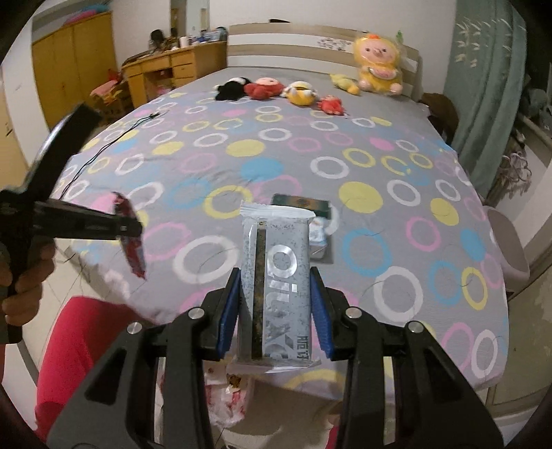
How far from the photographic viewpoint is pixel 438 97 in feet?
3.439

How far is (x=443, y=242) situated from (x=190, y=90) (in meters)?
1.546

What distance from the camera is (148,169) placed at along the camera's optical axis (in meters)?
0.532

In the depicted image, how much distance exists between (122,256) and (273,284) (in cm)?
38.5

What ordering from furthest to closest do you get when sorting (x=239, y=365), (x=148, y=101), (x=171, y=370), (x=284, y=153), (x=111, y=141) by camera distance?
(x=148, y=101) → (x=111, y=141) → (x=284, y=153) → (x=239, y=365) → (x=171, y=370)

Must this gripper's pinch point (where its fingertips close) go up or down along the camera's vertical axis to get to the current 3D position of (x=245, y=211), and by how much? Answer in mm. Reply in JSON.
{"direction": "up", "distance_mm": 43}

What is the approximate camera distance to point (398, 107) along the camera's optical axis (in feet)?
3.491

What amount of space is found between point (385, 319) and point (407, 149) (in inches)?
26.09

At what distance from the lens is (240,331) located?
0.097 m

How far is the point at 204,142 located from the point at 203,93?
2.361 feet

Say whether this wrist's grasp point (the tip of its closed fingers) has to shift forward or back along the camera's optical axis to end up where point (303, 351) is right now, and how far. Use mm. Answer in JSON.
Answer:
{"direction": "back", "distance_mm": 33}

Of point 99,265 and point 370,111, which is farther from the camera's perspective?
point 370,111

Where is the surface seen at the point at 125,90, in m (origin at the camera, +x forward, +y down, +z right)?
(1.747, -1.620, -1.870)

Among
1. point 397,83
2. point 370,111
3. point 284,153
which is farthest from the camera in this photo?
point 397,83

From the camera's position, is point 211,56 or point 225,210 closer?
point 225,210

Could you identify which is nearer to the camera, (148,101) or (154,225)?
(154,225)

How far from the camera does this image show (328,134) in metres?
0.687

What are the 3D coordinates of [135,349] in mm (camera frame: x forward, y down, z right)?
(49, 42, -47)

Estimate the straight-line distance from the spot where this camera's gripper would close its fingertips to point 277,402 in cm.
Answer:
23.4

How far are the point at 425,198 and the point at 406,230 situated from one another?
6.57 inches

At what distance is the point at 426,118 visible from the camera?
1.006 metres

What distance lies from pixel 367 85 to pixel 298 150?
3.759ft

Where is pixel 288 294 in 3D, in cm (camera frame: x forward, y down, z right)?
(10.6, 3.8, 0.6)

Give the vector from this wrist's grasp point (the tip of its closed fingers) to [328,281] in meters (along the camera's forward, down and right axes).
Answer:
(0.205, 0.062, 0.085)

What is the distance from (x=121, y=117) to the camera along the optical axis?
6.293 feet

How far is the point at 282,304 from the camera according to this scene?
0.103 m

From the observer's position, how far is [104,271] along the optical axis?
0.317 metres
